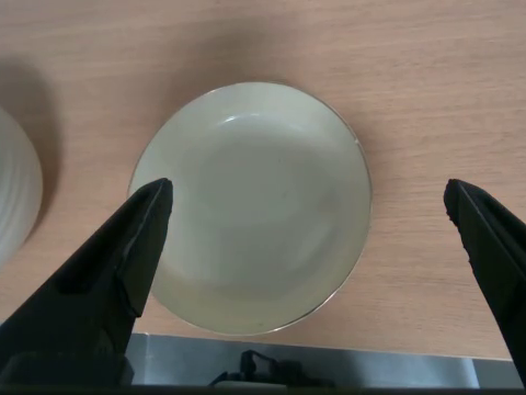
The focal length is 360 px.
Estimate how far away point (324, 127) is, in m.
0.228
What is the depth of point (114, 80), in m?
0.285
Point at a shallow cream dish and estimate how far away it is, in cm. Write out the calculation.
Location: (253, 207)
Edge pixels: (225, 86), (282, 328)
Apparent size = sqrt((282 - 225)^2 + (328 - 86)^2) = 249 px
True size ≈ 15.7 cm
Depth = focal length * true size / apparent size = 360 * 15.7 / 249 = 22.7 cm
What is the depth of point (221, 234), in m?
0.229
